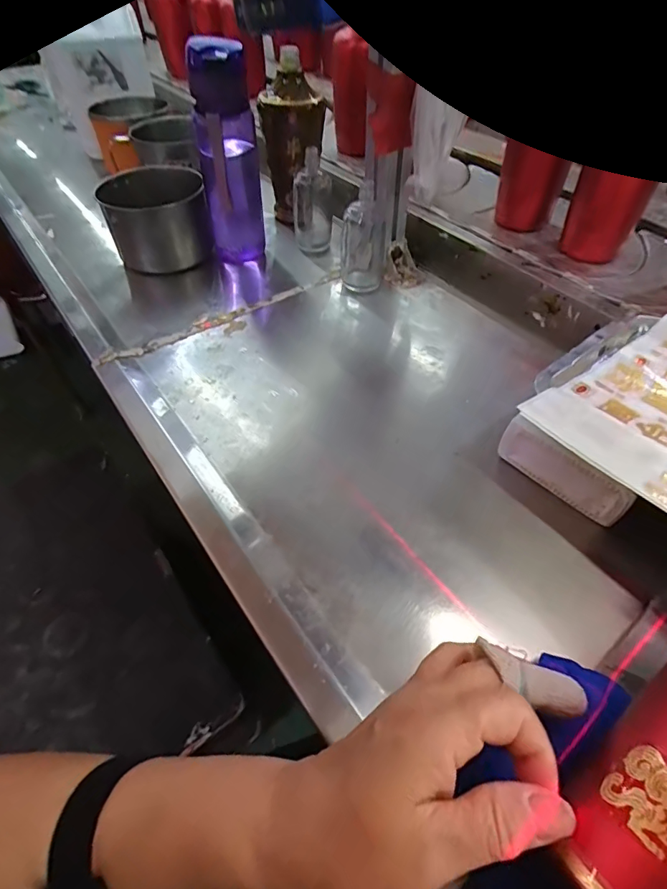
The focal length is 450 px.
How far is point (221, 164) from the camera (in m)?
0.514
